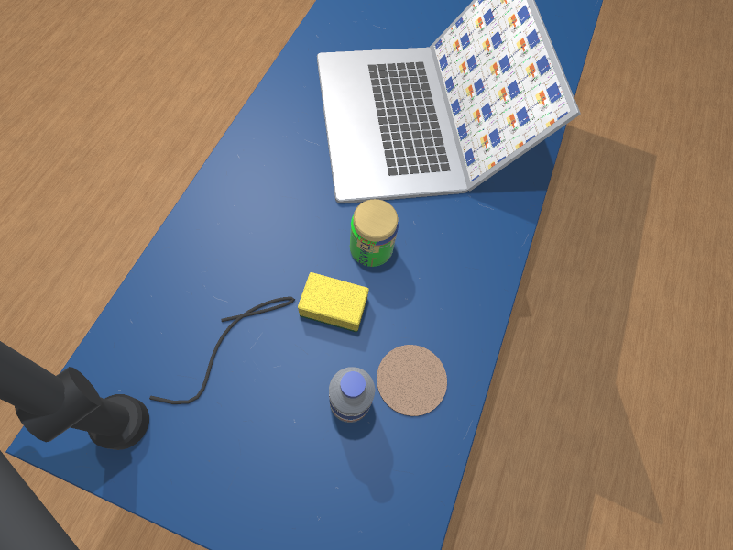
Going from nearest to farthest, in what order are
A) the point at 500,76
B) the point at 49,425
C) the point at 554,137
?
the point at 49,425
the point at 500,76
the point at 554,137

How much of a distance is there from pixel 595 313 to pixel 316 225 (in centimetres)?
108.0

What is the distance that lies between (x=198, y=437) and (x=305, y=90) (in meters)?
0.645

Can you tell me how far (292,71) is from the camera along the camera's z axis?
937 millimetres

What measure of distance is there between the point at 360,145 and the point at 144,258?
16.20 inches

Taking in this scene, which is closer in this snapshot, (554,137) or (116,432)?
(116,432)

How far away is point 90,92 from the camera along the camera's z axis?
173.5 cm

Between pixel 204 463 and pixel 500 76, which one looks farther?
pixel 500 76

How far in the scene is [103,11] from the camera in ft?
6.249

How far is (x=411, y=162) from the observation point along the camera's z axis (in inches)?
33.36

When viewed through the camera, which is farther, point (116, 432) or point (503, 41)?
point (503, 41)

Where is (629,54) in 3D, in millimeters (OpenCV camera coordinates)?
(1089, -914, 1983)

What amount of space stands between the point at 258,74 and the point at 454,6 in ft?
3.276

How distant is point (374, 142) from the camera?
0.862 metres

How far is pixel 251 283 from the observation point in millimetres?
750

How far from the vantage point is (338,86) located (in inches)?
35.88

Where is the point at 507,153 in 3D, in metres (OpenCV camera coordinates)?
(0.228, -0.196, 0.774)

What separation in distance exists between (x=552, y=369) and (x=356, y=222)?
0.985 meters

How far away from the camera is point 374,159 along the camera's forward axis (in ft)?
2.776

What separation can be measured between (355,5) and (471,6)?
0.269 m

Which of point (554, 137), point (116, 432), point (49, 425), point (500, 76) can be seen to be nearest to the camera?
point (49, 425)

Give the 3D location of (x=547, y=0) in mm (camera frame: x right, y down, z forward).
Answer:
(404, -613, 1068)

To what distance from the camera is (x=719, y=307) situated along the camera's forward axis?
60.28 inches
